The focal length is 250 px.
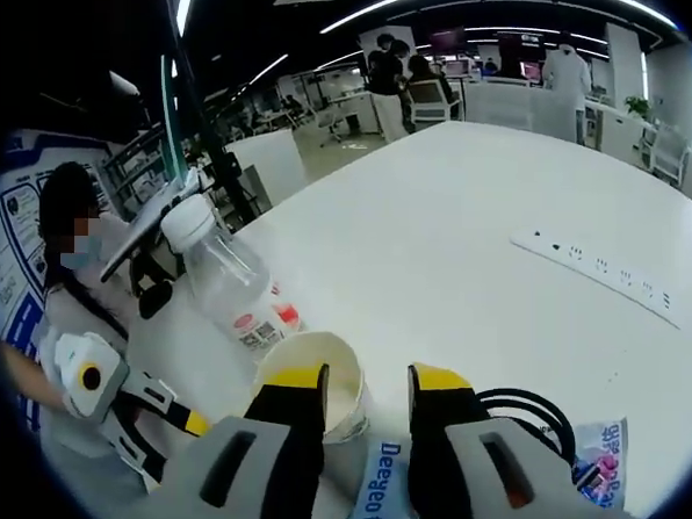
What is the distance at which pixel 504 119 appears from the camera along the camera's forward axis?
25.03 inches

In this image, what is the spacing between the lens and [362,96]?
130.39 inches

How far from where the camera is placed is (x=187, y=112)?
0.376m

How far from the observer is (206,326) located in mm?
301

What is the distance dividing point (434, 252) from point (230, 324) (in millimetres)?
236

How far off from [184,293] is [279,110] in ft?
16.483

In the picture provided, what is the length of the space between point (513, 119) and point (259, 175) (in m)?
1.672

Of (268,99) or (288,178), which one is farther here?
(268,99)

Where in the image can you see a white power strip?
(596, 276)

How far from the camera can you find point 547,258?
8.55 inches

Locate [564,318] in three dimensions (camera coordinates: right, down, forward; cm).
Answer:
(20.8, 5.8, 16.0)

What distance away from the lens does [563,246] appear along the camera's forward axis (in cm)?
21.8

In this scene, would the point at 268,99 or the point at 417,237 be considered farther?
the point at 268,99

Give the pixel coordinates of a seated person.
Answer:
[70, 267]

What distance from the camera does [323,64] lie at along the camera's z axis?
12.398ft

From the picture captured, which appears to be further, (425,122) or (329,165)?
(329,165)

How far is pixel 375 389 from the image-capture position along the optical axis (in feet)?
0.602

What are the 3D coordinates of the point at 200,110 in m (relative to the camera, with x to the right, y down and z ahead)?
(-0.324, -0.317, 0.389)

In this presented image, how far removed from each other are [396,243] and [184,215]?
0.257 m
